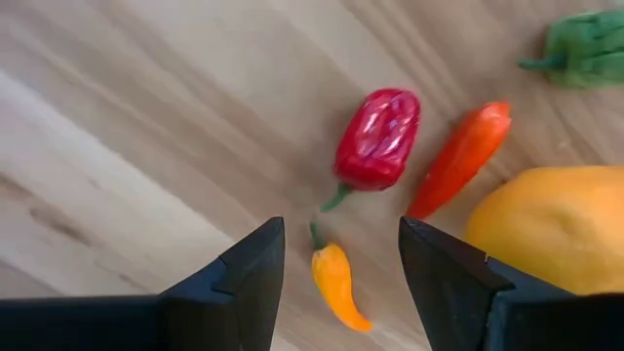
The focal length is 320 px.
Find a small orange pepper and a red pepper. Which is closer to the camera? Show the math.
Small orange pepper: at (335, 283), depth ≈ 14.1 cm
Red pepper: at (378, 138), depth ≈ 10.6 cm
Compare the depths: 10.6 < 14.1
Answer: red pepper
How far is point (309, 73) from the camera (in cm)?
11.8
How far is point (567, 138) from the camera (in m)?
0.12
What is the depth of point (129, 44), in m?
0.12
